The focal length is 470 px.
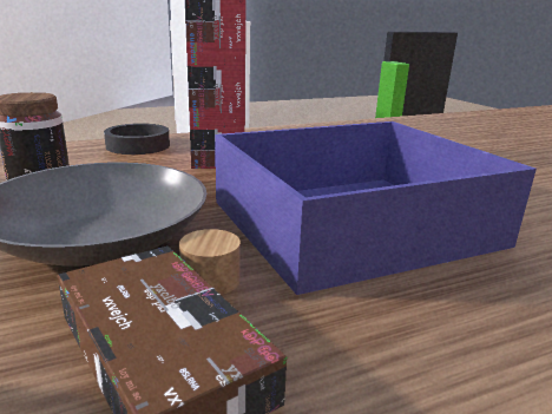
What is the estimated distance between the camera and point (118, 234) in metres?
0.407

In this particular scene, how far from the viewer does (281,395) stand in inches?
9.20

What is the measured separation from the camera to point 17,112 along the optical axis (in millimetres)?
449

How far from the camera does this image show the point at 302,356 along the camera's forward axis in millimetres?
274

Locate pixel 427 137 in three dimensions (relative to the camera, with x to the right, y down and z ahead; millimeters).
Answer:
(159, -73, 497)

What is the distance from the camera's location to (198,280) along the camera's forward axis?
28.7 cm

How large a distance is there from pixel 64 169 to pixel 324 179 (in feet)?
0.913

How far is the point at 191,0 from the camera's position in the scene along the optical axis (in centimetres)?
52.4

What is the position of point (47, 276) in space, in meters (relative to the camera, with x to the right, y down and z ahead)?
(-0.173, 0.053, 0.345)

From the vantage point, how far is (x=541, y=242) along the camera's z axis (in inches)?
17.03

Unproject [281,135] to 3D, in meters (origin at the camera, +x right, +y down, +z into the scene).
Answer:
(0.005, -0.076, 0.493)

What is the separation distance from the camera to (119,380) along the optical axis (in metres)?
0.205

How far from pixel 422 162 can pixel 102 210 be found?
0.337 m

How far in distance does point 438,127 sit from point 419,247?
1.836ft

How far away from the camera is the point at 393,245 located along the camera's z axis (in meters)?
0.357

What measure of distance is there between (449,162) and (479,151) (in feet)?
0.124
